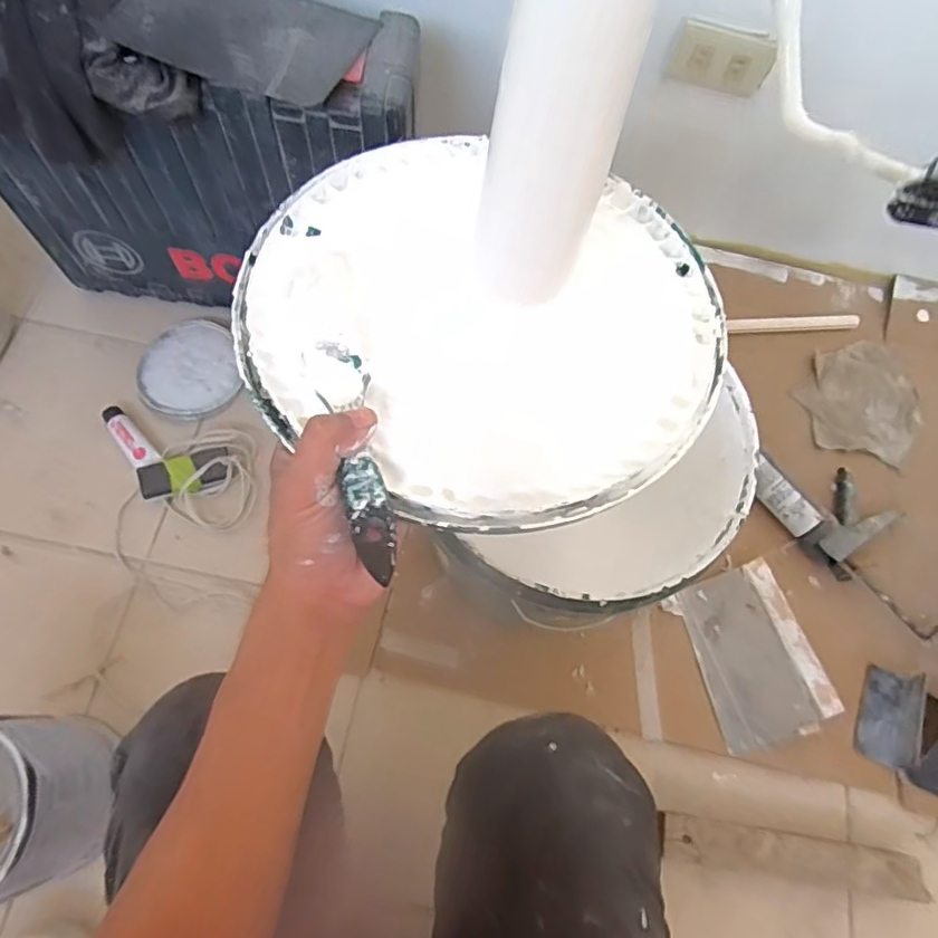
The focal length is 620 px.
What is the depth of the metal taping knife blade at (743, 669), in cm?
79.4
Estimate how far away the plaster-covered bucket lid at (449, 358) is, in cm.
39.4
